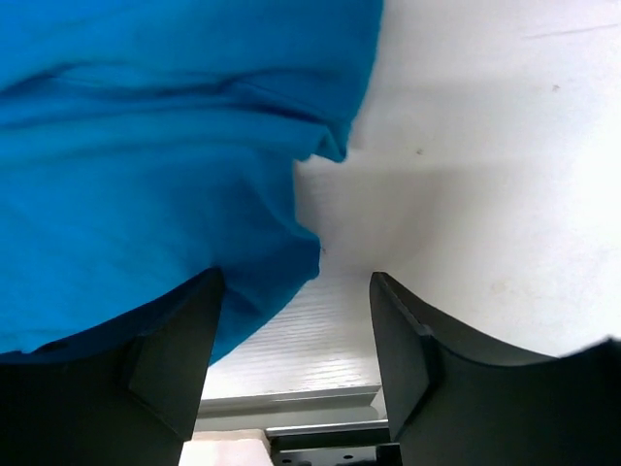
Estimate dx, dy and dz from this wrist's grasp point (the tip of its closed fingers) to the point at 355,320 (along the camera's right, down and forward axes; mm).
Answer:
(27, 21, 24)

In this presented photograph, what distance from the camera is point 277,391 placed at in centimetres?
21.3

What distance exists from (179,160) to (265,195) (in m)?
0.030

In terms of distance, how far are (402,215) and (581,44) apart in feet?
0.228

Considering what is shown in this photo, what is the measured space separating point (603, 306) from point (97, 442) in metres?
0.198

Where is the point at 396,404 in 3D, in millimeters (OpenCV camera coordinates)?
(25, 48, 109)

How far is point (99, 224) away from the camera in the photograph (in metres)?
0.137

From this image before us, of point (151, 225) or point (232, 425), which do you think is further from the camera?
point (232, 425)

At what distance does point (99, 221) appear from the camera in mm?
136

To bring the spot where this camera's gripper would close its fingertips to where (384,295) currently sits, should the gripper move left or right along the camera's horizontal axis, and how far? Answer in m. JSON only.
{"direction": "right", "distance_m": 0.031}

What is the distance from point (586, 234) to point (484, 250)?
0.038 m

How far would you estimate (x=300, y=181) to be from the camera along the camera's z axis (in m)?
0.128

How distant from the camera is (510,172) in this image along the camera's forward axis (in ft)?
0.415

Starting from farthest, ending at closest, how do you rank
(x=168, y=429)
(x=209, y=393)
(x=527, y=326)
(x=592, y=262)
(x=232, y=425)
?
(x=232, y=425)
(x=209, y=393)
(x=527, y=326)
(x=592, y=262)
(x=168, y=429)

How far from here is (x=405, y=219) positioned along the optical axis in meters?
0.138

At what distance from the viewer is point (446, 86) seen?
0.358 ft

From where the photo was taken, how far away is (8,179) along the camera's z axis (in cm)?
12.8

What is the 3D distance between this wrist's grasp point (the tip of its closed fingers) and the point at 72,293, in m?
0.095

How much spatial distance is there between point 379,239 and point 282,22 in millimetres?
80

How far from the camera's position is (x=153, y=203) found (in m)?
0.132

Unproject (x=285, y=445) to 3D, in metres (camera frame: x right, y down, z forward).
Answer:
(-0.017, 0.137, 0.250)

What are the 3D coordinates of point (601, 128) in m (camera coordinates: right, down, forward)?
(0.091, -0.034, 0.117)

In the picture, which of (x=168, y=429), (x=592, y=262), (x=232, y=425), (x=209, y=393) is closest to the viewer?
(x=168, y=429)

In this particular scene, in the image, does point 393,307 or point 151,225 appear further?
point 151,225

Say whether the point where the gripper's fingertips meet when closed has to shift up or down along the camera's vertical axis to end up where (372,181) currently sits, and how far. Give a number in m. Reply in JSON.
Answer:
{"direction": "up", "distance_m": 0.036}

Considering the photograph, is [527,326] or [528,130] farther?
[527,326]

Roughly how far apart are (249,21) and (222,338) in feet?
0.401
